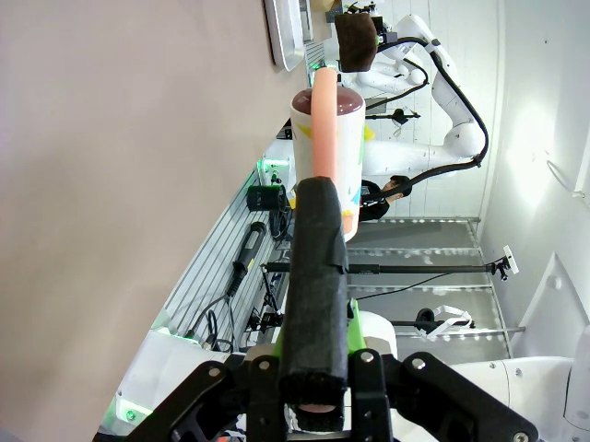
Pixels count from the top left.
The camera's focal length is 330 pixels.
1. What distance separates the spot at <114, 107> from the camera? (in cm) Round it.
25 cm
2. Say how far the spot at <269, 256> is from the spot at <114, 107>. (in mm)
949 mm
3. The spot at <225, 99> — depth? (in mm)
473 mm
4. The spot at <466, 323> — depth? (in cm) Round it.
160 cm
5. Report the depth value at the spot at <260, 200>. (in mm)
988 mm
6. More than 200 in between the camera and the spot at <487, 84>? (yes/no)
no
